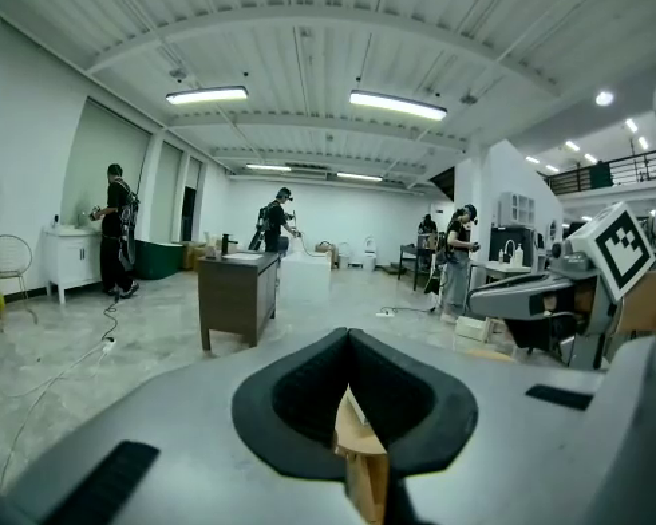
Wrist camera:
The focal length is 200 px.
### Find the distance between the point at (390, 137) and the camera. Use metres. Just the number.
2.83

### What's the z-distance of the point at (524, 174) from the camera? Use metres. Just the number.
3.17

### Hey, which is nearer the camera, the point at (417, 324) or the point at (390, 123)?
point at (417, 324)

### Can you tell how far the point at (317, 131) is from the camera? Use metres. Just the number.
3.35

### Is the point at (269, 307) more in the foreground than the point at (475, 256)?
Yes

